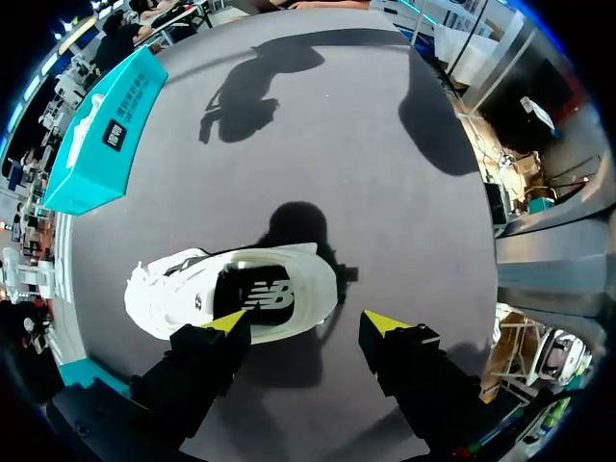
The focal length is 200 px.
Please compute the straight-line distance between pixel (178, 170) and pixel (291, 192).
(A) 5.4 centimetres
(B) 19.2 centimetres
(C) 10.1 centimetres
B

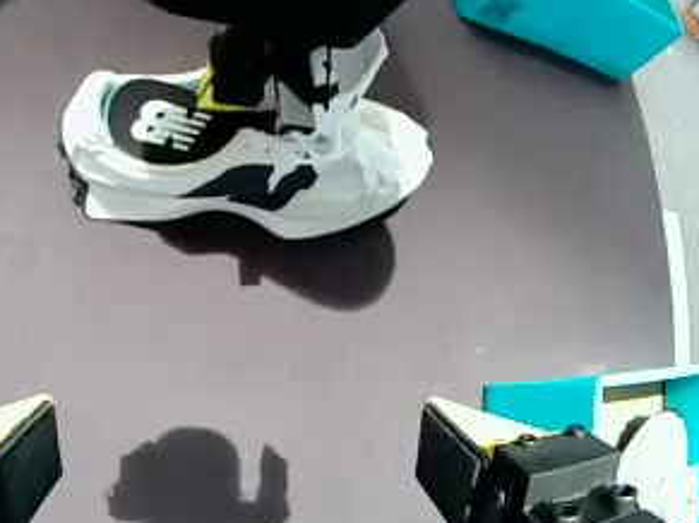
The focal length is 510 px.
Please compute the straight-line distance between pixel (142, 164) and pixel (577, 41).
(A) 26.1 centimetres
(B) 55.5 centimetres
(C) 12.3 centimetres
B

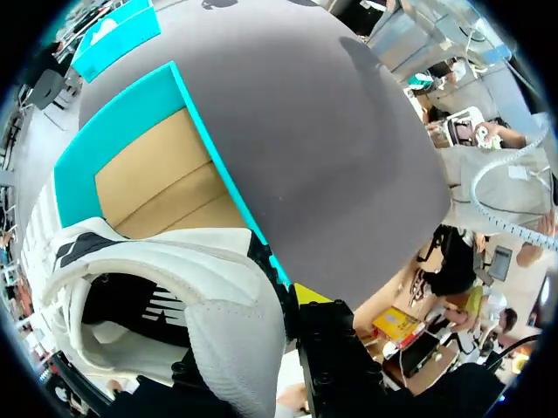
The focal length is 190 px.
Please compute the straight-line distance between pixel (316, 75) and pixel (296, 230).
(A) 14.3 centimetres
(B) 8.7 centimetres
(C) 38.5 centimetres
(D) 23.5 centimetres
C

